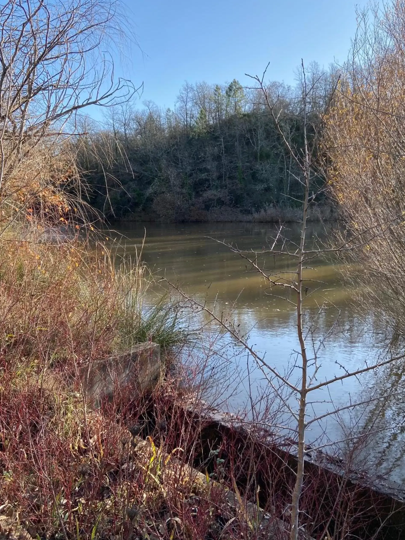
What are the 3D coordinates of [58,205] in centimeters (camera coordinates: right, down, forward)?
(-160, -72, 514)

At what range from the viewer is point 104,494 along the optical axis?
2.41 meters

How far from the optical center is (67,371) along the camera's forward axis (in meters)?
3.32

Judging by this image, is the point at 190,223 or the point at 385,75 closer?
the point at 385,75

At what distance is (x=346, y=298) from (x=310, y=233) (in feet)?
41.0

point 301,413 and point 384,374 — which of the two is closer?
point 301,413

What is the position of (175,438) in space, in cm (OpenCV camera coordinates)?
(-18, 112, 312)

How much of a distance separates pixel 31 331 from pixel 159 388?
127 cm

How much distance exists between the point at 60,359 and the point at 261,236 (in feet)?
59.3

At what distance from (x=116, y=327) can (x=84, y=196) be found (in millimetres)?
2093

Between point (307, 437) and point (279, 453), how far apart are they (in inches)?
32.4

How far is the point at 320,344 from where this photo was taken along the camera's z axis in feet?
6.54

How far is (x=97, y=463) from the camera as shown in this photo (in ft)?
8.21

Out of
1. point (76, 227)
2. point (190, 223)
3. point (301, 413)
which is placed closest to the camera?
point (301, 413)

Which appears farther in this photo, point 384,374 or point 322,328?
point 322,328

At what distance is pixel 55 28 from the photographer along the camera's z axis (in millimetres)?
3445

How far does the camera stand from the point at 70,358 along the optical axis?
340 centimetres

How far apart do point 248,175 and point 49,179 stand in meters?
30.7

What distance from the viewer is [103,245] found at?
18.2ft

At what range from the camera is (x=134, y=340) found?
196 inches

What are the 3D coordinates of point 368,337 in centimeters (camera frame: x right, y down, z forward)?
(234, 95, 660)

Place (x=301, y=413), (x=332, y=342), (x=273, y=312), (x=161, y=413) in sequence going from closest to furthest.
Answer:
1. (x=301, y=413)
2. (x=161, y=413)
3. (x=332, y=342)
4. (x=273, y=312)

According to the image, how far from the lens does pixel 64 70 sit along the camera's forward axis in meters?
3.56
